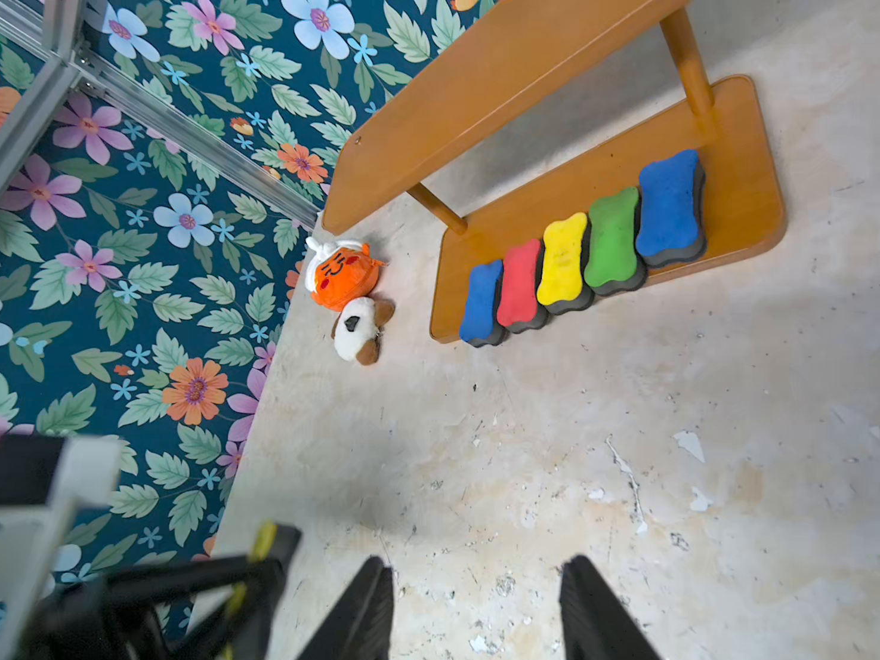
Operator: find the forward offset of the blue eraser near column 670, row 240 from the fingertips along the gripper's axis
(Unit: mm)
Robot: 187
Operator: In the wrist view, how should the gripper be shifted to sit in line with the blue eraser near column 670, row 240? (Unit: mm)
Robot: right: 125 and up: 33
